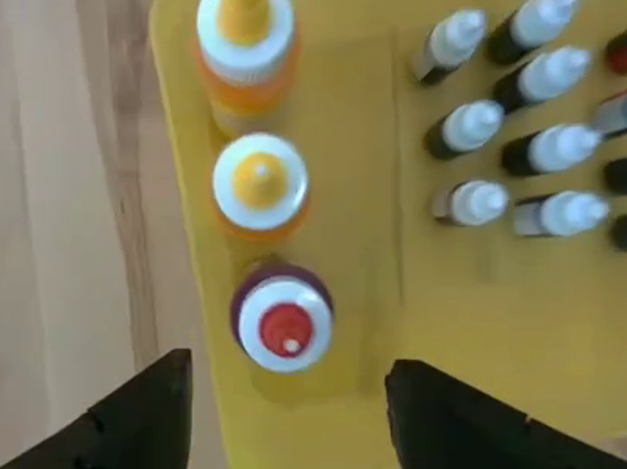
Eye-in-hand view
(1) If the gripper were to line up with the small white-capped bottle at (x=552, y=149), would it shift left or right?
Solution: Right
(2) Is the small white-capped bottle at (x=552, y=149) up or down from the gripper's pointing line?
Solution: Up
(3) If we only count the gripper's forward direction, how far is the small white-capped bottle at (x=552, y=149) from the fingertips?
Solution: 0.109 m
